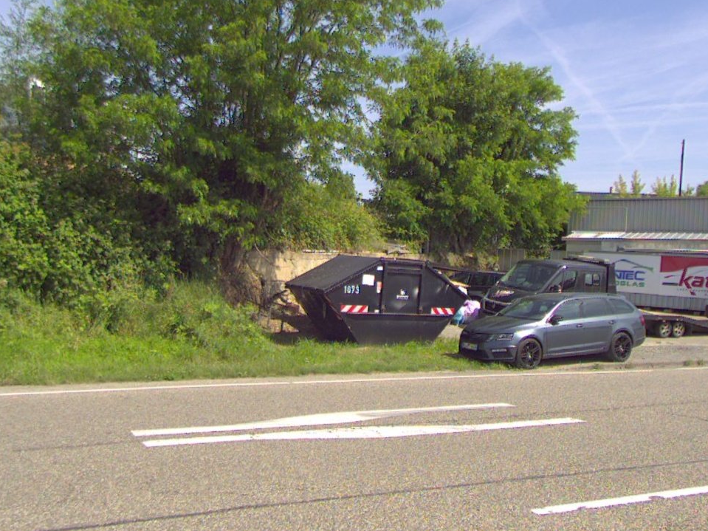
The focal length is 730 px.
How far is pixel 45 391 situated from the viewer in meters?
9.53

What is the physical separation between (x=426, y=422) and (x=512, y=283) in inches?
520

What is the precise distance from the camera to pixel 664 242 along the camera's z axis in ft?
104

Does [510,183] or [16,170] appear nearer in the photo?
[16,170]

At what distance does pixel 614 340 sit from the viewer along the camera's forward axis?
16844 mm

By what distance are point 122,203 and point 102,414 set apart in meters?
9.36

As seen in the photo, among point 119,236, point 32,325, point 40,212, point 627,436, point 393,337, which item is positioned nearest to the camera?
point 627,436

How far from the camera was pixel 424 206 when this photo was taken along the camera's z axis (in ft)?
95.7

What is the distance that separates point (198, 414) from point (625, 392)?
6714mm

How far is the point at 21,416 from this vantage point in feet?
25.4

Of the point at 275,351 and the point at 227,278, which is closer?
the point at 275,351

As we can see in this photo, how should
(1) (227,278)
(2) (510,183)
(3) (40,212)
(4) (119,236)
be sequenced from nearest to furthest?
1. (3) (40,212)
2. (4) (119,236)
3. (1) (227,278)
4. (2) (510,183)

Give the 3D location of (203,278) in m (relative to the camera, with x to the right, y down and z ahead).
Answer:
(-3.49, 0.29, 16.59)

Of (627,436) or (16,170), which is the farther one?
(16,170)

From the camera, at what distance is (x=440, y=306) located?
58.3 feet

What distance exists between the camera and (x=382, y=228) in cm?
3001

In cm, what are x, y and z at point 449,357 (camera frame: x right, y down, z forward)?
(195, 183, 1516)

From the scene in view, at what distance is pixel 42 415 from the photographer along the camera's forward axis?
7765 millimetres

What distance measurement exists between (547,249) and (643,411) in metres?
23.4

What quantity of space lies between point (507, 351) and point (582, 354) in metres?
2.48

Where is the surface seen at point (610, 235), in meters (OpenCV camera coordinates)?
(11.16, -1.24, 32.97)

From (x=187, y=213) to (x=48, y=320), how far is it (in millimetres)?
3431

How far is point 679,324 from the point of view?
76.4 ft
